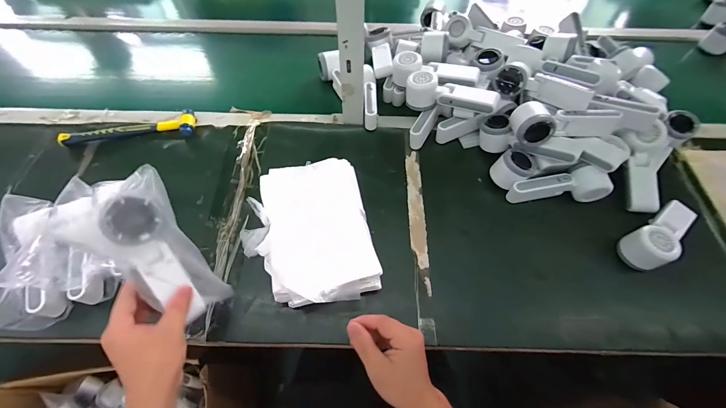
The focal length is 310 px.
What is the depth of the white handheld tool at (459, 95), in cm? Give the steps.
Opposite edges: (406, 90), (499, 94)
Actual size parallel to the image plane ≈ 17.4 cm
Size in pixels = √((499 - 406)² + (94 - 90)²) = 93 px
Depth = focal length × actual size / size in pixels = 310 × 17.4 / 93 = 58.0 cm
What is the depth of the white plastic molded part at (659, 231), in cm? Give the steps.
Opposite edges: (627, 265), (696, 213)
Actual size parallel to the image plane ≈ 13.8 cm
Size in pixels = √((696 - 627)² + (265 - 213)²) = 86 px
Depth = focal length × actual size / size in pixels = 310 × 13.8 / 86 = 49.7 cm
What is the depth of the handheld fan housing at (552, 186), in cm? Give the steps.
Opposite edges: (508, 190), (613, 188)
Actual size parallel to the image plane ≈ 18.3 cm
Size in pixels = √((613 - 508)² + (190 - 188)²) = 105 px
Depth = focal length × actual size / size in pixels = 310 × 18.3 / 105 = 54.0 cm
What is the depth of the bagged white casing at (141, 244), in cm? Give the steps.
Opposite edges: (97, 183), (187, 323)
Actual size parallel to the image plane ≈ 20.1 cm
Size in pixels = √((187 - 97)² + (323 - 183)²) = 166 px
Depth = focal length × actual size / size in pixels = 310 × 20.1 / 166 = 37.5 cm
